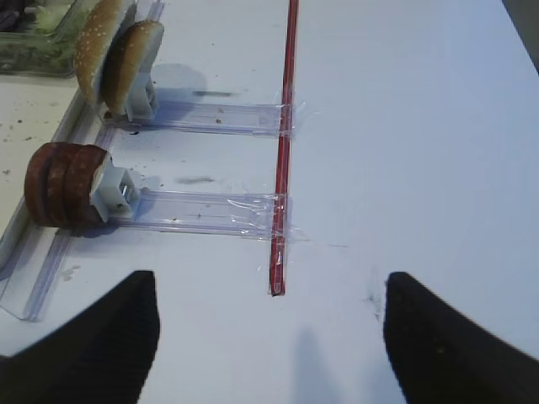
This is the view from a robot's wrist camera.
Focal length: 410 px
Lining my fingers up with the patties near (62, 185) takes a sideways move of 5.5 inches left.
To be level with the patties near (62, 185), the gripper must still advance 6.4 inches.
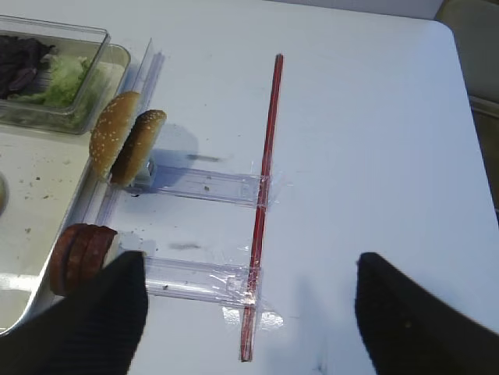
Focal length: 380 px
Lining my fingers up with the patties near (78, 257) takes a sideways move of 5.7 inches left.
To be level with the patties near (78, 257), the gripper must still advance 7.0 inches.
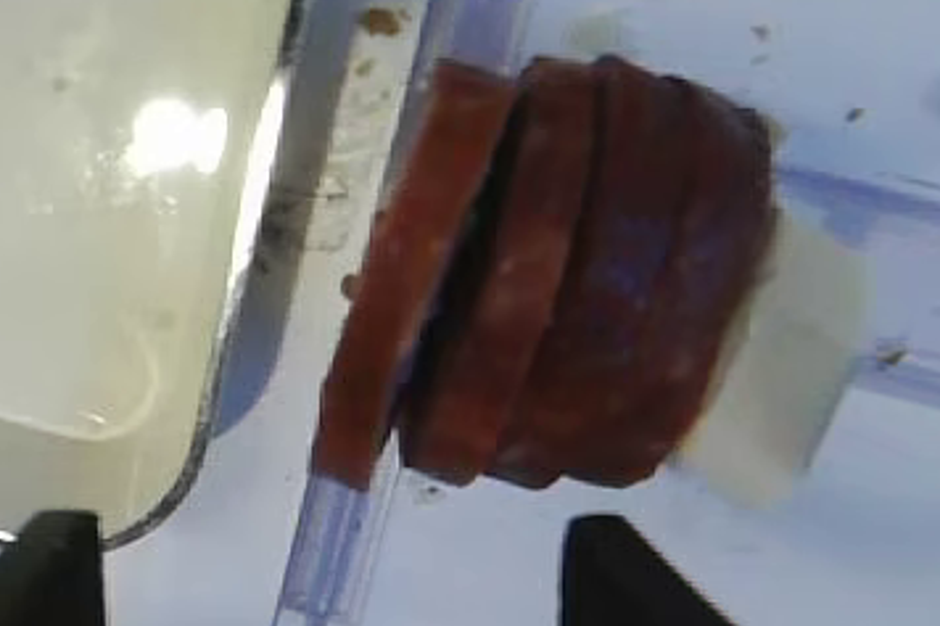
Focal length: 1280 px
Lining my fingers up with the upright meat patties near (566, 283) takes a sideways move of 1.2 inches right.
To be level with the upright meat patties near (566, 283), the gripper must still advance 2.1 inches.
